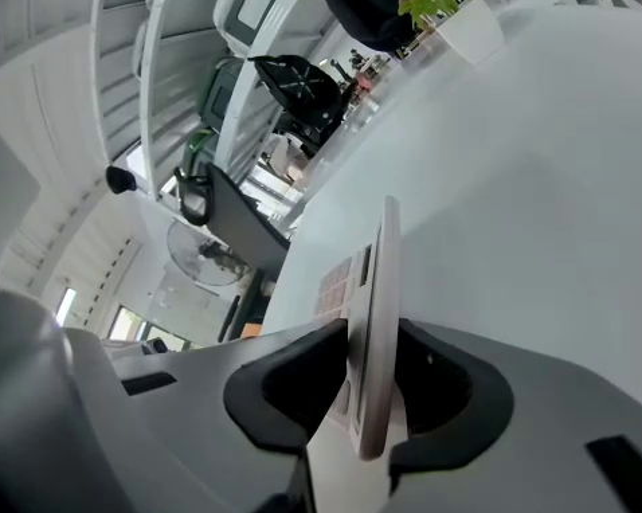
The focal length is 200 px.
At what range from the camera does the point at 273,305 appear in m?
0.421

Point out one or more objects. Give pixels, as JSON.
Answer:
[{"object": "calculator", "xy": [375, 285]}]

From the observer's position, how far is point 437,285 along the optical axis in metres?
0.109

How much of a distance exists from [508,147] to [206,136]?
1.150 meters

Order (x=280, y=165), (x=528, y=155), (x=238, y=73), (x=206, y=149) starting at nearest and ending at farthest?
1. (x=528, y=155)
2. (x=238, y=73)
3. (x=206, y=149)
4. (x=280, y=165)

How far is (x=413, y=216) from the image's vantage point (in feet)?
0.504

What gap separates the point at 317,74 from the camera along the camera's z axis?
38.9 cm

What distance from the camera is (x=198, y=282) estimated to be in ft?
9.628

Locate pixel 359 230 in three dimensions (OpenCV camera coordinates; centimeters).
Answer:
(4.4, -3.0, 23.0)

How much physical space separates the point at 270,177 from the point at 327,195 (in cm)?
258.2

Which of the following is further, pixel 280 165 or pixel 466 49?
pixel 280 165

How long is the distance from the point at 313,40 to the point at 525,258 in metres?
1.080

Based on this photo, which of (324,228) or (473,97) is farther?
(324,228)

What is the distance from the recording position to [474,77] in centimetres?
13.1

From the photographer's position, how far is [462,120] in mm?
133

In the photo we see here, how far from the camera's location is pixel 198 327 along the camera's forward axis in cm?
299.4

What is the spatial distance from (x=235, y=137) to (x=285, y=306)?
2.155 ft

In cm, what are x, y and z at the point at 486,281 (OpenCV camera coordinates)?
(8.1, 1.5, 8.0)
